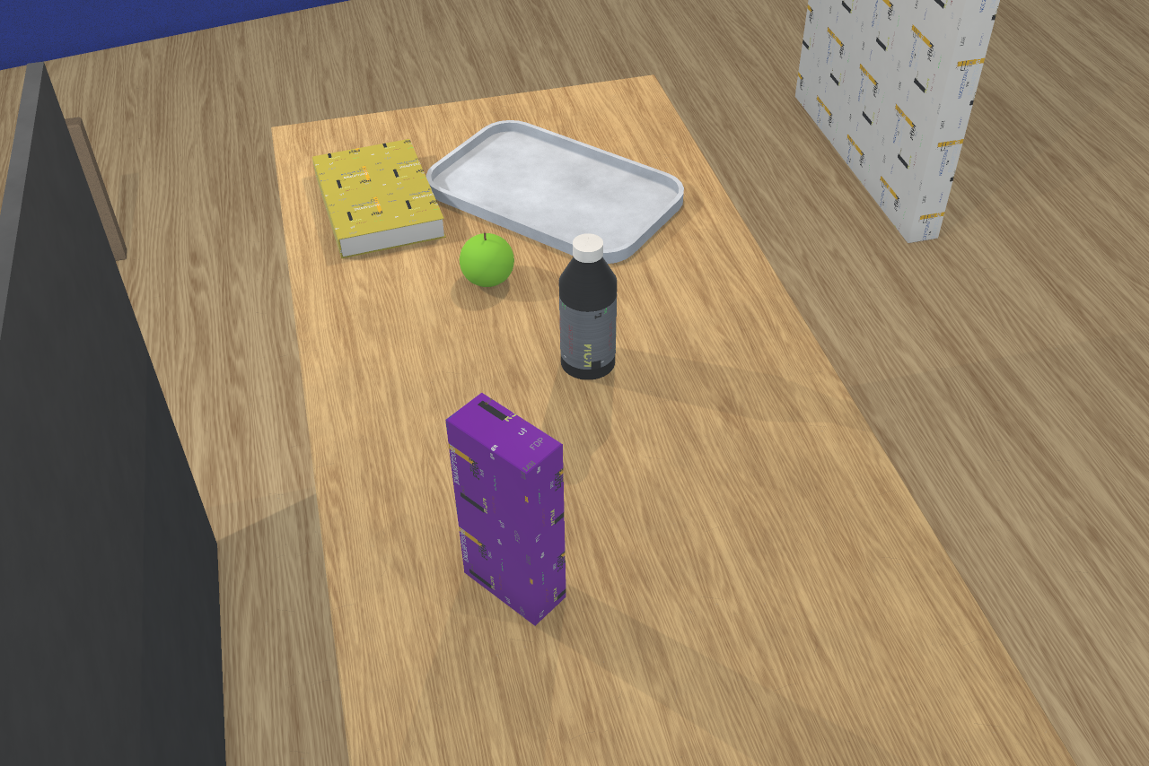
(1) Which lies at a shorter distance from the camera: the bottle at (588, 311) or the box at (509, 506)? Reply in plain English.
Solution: The box is closer to the camera.
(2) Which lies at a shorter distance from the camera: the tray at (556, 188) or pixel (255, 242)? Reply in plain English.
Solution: The tray at (556, 188) is closer to the camera.
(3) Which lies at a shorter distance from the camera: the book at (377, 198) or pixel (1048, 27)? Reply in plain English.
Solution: The book at (377, 198) is closer to the camera.
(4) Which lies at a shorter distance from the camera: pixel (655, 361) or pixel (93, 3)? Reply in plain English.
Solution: Pixel (655, 361) is closer to the camera.
